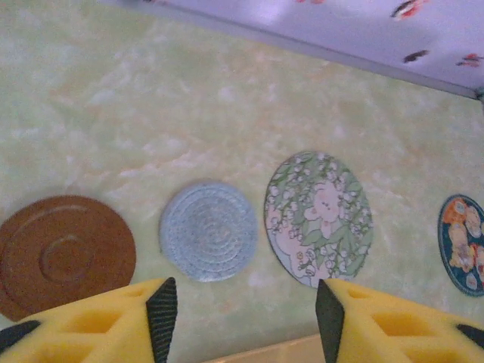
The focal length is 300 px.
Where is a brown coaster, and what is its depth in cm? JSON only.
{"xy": [68, 251], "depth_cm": 24.8}
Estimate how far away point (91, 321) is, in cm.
7.1
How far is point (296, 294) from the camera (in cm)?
35.2
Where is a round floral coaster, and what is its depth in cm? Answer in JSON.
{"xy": [316, 209], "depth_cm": 39.0}
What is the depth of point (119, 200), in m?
0.283
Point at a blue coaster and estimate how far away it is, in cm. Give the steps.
Location: (209, 222)
Edge pixels: (160, 232), (257, 232)
Size in the image = 257 − 160 = 97 px
Physical size ≈ 10.8 cm
Distance from the camera = focal length × physical size / size in the image = 300 × 10.8 / 97 = 33.4 cm
